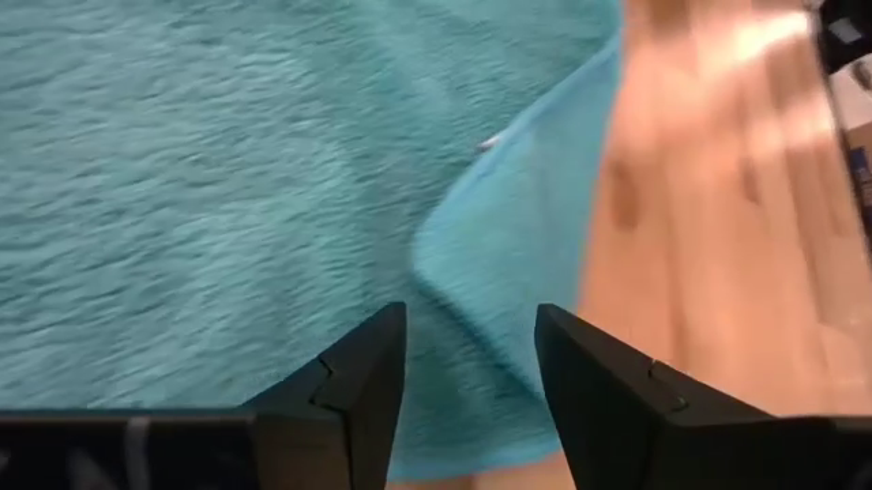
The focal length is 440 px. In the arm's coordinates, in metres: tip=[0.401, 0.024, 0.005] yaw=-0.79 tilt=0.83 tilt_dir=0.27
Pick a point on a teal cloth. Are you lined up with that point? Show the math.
Teal cloth: pixel (240, 136)
Spot straight below the gripper: (447, 336)
Gap right in the picture ~ -0.061 m
Gap up in the picture ~ 0.045 m
Picture right, in the arm's axes = (cos(yaw), sin(yaw)) = (cos(-0.79), sin(-0.79)) = (0.704, -0.710)
Picture up, in the arm's axes = (-sin(yaw), cos(yaw)) = (0.710, 0.704)
Move = gap right * picture right + gap up * picture up = -0.061 * (0.704, -0.710) + 0.045 * (0.710, 0.704) = (-0.011, 0.075) m
Target = tip + move = (0.401, 0.024) + (-0.011, 0.075) = (0.390, 0.099) m
Length of the move = sqrt((-0.011)**2 + 0.075**2) = 0.076 m
Lined up (within 0.02 m)? 0.076 >= 0.02, so no
